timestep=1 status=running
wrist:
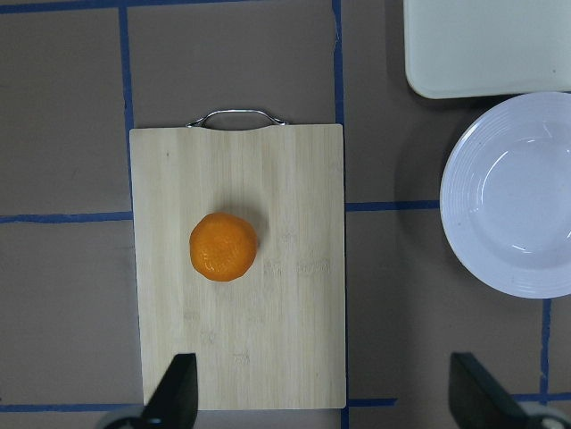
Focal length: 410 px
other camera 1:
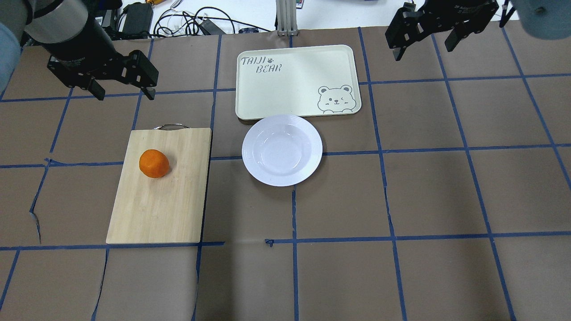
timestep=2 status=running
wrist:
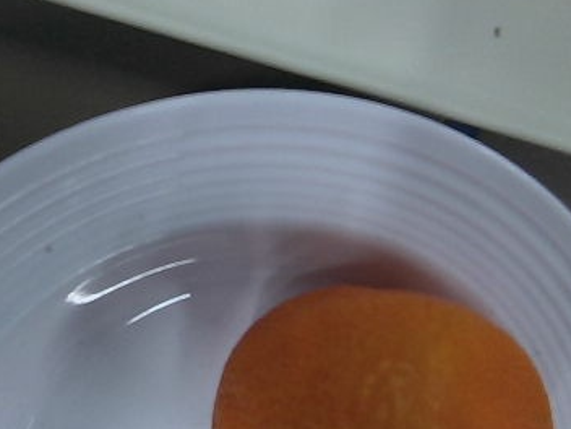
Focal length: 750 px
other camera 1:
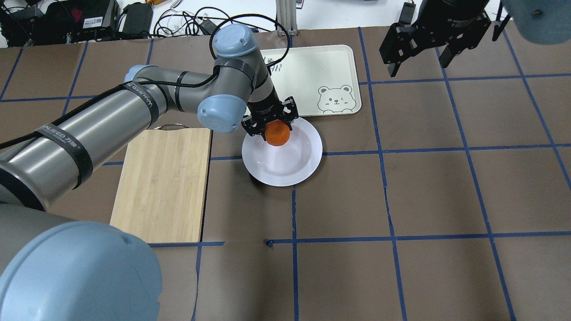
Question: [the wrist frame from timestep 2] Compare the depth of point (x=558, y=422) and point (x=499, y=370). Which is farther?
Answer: point (x=558, y=422)

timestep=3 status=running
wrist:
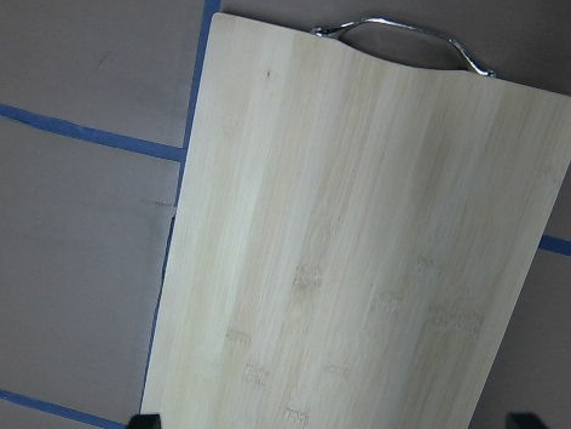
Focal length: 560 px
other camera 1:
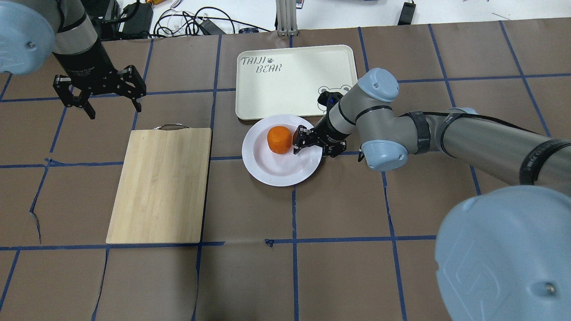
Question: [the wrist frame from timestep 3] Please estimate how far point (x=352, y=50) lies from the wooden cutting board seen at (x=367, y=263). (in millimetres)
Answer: 141

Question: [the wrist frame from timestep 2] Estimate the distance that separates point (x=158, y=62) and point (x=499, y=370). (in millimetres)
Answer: 109

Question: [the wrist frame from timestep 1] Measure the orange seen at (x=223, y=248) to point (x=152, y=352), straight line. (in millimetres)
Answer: 179

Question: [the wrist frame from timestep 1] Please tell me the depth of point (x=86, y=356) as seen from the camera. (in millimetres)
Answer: 505

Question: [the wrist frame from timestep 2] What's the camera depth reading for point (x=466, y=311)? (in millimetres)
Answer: 178

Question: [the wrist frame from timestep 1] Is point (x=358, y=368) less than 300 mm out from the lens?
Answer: No.

